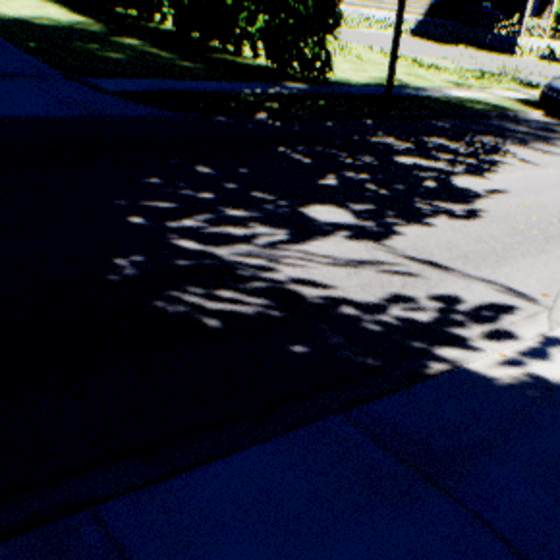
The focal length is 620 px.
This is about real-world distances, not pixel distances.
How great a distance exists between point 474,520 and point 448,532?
0.80ft

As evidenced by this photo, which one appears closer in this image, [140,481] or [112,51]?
[140,481]

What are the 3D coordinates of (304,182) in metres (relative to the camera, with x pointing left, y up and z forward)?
(-0.50, 1.55, 11.03)

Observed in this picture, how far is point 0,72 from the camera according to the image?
15.5 m

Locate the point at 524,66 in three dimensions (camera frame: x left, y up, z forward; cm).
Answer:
(-1347, 1138, 3439)

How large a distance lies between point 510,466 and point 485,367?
1575mm

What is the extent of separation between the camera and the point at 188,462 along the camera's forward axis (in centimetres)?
455

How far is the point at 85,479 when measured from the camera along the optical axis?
4.36 m

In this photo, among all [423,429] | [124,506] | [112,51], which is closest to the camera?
[124,506]

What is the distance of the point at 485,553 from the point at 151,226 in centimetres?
614

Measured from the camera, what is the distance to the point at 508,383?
5.79m

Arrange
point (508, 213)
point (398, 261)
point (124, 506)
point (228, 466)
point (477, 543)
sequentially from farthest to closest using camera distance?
1. point (508, 213)
2. point (398, 261)
3. point (228, 466)
4. point (124, 506)
5. point (477, 543)

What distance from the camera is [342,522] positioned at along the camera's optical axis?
13.2ft

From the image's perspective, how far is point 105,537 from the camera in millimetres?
3870

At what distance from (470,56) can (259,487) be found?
111 ft

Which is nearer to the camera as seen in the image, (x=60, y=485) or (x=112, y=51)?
(x=60, y=485)

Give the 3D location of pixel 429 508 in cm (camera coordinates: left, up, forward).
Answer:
(-107, -165, 414)

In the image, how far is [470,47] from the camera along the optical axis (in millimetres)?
39552

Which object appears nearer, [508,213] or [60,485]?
[60,485]

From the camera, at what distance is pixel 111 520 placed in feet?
13.1

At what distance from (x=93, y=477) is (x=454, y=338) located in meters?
3.92

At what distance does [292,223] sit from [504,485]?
5571 millimetres

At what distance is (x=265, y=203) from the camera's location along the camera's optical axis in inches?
388
